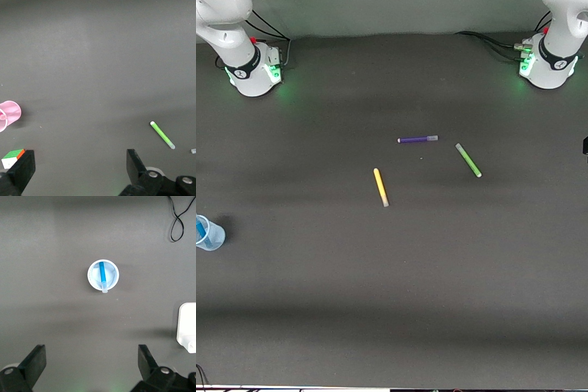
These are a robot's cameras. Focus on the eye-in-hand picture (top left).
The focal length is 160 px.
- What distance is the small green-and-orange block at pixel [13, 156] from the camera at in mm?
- Approximately 557 mm
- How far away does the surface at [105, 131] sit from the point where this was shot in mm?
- Approximately 587 mm
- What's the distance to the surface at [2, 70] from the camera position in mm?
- Approximately 550 mm
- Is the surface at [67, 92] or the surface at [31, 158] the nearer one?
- The surface at [31, 158]
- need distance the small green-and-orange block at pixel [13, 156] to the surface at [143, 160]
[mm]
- Approximately 482 mm
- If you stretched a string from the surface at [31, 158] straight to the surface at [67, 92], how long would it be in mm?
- Approximately 429 mm
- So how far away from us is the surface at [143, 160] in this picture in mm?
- Approximately 607 mm
